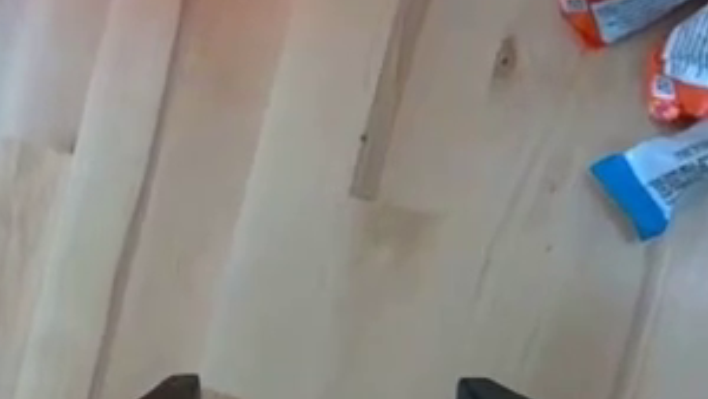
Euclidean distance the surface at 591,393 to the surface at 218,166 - 7.0 inches
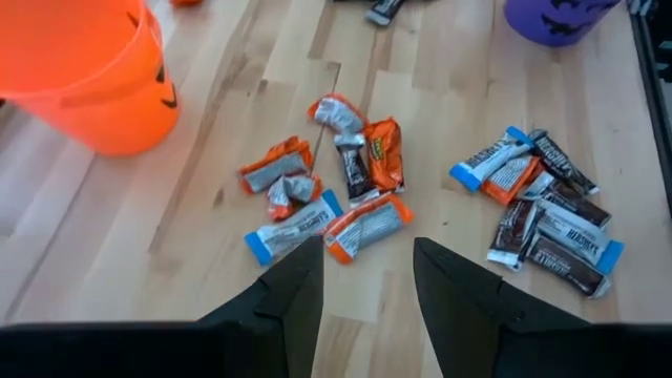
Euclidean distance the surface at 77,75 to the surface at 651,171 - 24.1 inches
